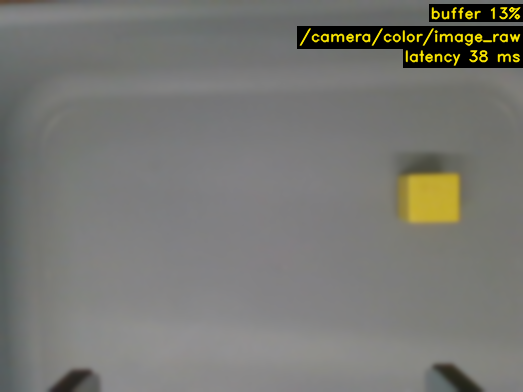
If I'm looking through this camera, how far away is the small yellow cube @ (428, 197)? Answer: 0.442 m.
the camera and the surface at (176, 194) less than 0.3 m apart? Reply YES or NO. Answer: NO.
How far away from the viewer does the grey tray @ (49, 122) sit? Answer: 0.494 m.
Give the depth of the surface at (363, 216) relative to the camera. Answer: 0.491 m.
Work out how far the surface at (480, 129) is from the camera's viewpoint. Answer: 0.488 m.
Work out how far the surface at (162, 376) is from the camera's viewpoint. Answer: 0.499 m.
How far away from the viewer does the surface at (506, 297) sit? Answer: 0.489 m.
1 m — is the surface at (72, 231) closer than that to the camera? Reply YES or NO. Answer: YES.
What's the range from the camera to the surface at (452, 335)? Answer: 0.491 m.
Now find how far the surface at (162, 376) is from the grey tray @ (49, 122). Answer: 0.274 m.
